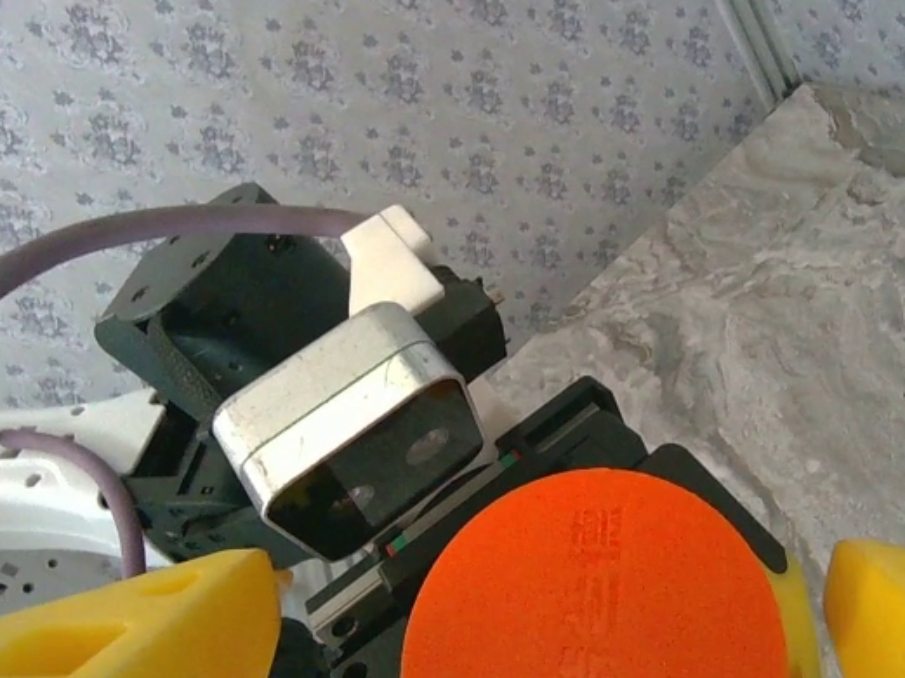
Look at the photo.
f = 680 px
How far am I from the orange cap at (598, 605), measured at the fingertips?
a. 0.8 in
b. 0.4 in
b
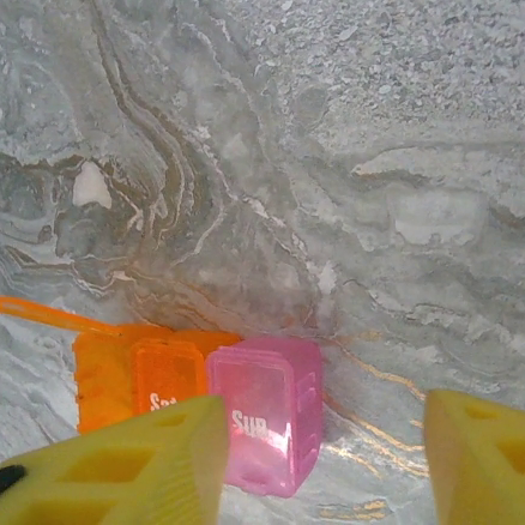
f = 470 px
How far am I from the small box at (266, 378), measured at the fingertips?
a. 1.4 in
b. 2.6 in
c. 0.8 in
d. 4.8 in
a
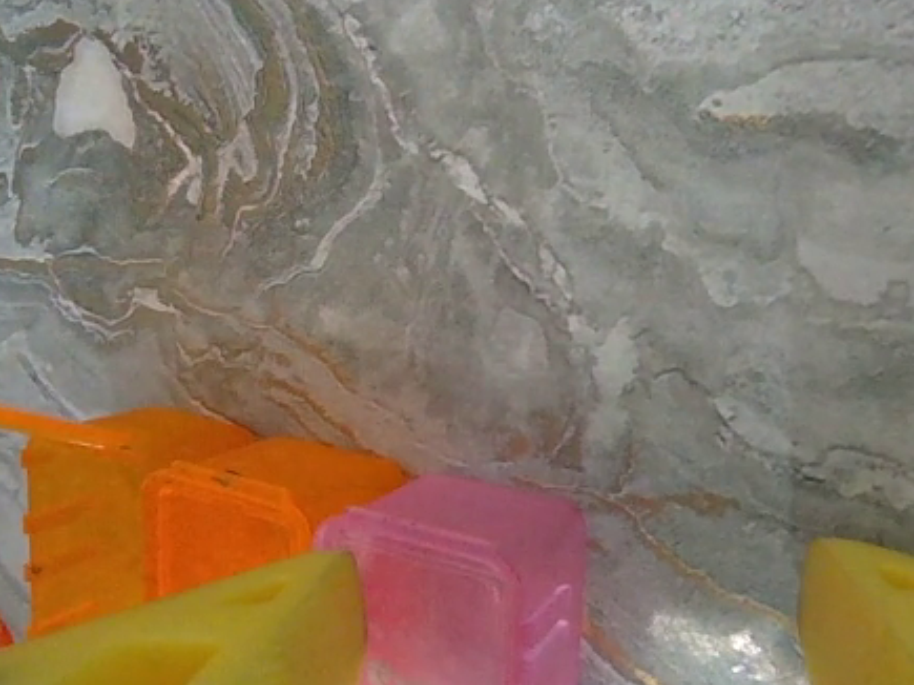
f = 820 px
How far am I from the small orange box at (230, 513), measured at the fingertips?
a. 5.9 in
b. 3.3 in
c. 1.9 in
c
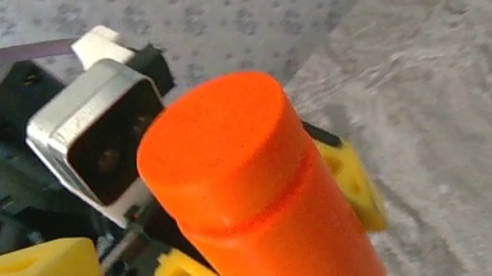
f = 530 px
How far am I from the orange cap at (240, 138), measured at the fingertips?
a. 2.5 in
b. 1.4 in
a
